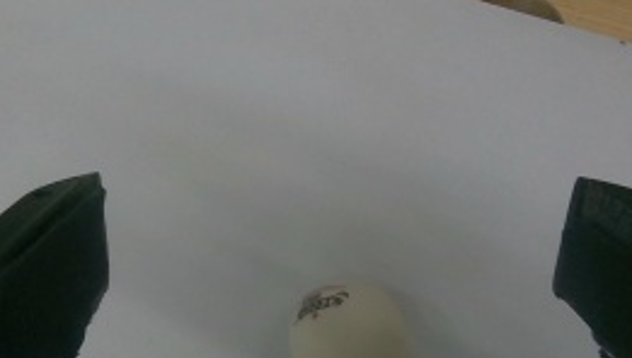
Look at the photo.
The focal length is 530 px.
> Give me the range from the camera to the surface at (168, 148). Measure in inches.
I'd estimate 9.6 inches.
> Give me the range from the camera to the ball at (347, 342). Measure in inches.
I'd estimate 6.7 inches.
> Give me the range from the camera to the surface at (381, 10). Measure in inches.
I'd estimate 11.2 inches.
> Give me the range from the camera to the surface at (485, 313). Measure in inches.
I'd estimate 8.4 inches.
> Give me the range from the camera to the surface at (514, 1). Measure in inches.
I'd estimate 12.3 inches.
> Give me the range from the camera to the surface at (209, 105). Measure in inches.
I'd estimate 10.0 inches.
